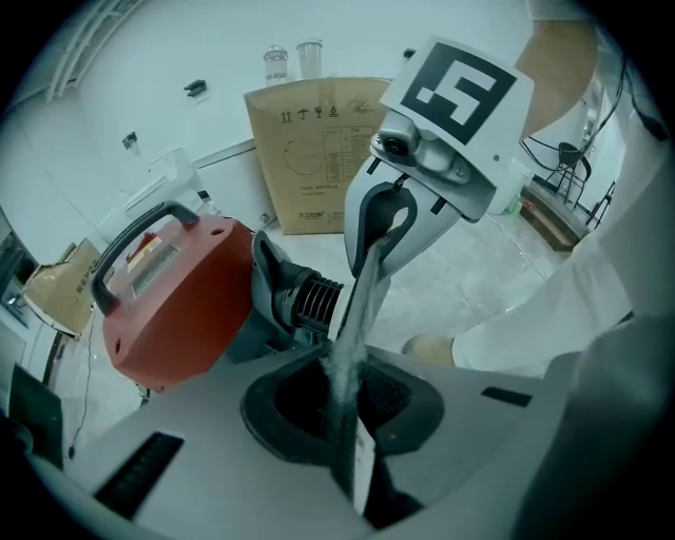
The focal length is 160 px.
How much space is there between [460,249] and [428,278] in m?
0.313

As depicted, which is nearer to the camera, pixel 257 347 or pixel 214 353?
pixel 214 353

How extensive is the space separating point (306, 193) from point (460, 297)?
770 mm

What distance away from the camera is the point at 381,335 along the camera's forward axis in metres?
0.490

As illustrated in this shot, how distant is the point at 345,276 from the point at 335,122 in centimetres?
56.8

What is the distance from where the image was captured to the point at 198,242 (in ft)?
0.360

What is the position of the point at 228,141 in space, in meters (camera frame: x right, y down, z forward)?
(-0.488, -0.572, 0.528)

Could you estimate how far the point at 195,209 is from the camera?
1214 millimetres

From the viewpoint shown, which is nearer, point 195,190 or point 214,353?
point 214,353

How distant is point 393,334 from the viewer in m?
0.488

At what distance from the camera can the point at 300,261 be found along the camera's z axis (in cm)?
71.5

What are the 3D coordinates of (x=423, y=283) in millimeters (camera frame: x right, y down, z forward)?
(354, 64, 596)

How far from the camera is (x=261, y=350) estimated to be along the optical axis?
0.480ft

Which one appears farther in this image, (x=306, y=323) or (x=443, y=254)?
(x=443, y=254)

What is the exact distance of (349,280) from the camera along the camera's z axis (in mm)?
641

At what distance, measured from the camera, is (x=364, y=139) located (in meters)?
0.460

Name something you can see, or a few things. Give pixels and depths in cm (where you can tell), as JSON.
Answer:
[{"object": "cardboard box", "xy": [315, 158], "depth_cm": 52.0}, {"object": "thin grey strip", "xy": [359, 315]}]

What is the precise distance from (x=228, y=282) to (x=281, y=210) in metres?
0.679
